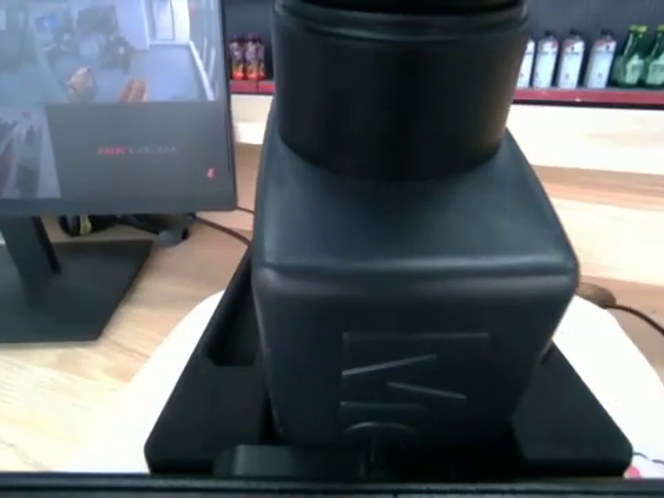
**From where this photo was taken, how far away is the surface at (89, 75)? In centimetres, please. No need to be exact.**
39 cm.

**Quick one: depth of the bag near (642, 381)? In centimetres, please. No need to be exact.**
25 cm.

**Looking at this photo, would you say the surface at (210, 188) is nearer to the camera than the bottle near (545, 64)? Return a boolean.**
True

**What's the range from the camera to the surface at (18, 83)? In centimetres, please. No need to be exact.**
39 cm.

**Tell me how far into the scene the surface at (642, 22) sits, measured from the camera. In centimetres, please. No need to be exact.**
149 cm.

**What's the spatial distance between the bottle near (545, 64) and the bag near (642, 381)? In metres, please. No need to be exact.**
1.59 m.

